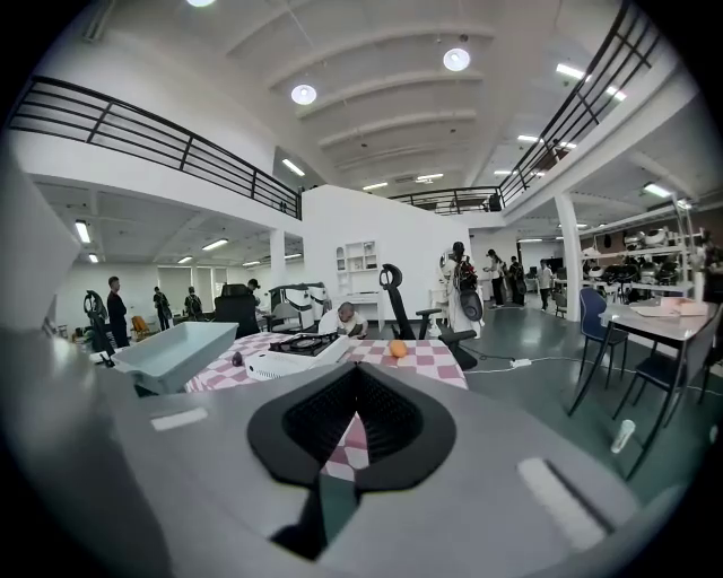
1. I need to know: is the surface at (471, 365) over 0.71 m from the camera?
Yes.
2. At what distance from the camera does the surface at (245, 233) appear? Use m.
The depth is 4.068 m.
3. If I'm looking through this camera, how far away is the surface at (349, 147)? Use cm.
I'd say 570.9 cm.
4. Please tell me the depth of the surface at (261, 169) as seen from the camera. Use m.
It's 3.480 m away.
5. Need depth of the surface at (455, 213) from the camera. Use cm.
466.3 cm or so.
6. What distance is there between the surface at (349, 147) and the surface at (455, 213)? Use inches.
approx 189.2 in
